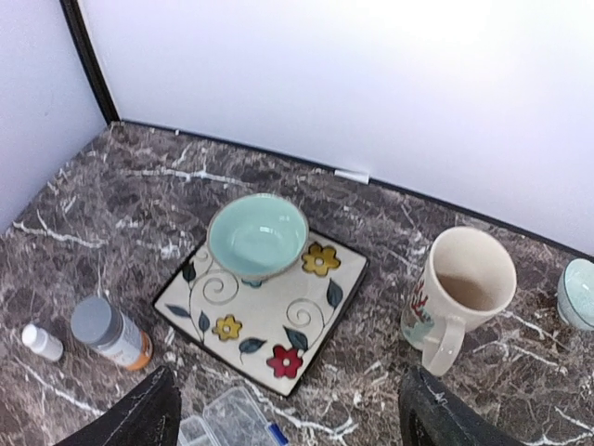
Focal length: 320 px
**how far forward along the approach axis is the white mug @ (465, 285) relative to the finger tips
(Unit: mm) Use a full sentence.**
The approach-axis offset between the TCP and the white mug @ (465, 285) is 188 millimeters.

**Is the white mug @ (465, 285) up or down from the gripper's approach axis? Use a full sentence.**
To aim directly at the white mug @ (465, 285), the end effector must shift, in its own frame, down.

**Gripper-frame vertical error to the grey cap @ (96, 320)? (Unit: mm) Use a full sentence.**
The up/down move of the end effector in its own frame that lines it up with the grey cap @ (96, 320) is 112 millimeters down.

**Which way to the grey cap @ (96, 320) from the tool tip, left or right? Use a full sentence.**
To line up with the grey cap @ (96, 320), the gripper must shift left.

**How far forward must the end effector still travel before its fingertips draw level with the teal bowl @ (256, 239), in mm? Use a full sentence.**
To be level with the teal bowl @ (256, 239), the gripper must still advance 295 millimeters.

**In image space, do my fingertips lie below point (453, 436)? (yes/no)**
No.

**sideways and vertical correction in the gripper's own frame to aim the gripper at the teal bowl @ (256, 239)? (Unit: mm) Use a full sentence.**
The alignment correction needed for the teal bowl @ (256, 239) in gripper coordinates is 42 millimeters to the left and 105 millimeters down.

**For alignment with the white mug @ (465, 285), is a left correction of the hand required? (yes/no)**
No.

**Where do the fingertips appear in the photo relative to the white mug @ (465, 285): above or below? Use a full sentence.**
The fingertips appear below the white mug @ (465, 285) in the photo.

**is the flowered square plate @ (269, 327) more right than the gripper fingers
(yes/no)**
No.

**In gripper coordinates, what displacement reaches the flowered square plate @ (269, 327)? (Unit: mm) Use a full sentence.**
Measured from the fingertips in gripper coordinates, the flowered square plate @ (269, 327) lies 23 millimeters to the left, 178 millimeters down and 210 millimeters forward.

